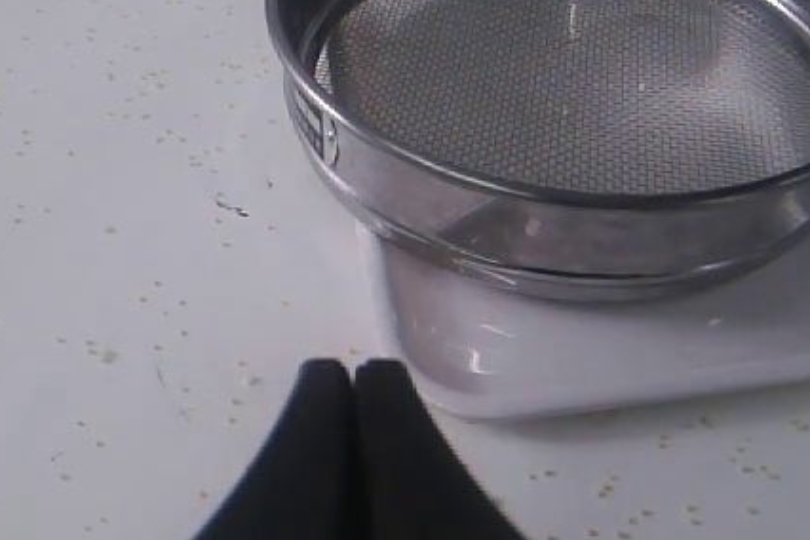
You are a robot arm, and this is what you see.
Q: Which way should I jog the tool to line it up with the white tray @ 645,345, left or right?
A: right
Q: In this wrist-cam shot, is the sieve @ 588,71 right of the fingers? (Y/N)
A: Y
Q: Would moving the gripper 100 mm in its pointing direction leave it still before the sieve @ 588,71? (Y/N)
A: Y
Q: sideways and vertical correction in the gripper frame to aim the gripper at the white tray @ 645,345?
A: right 89 mm; down 72 mm
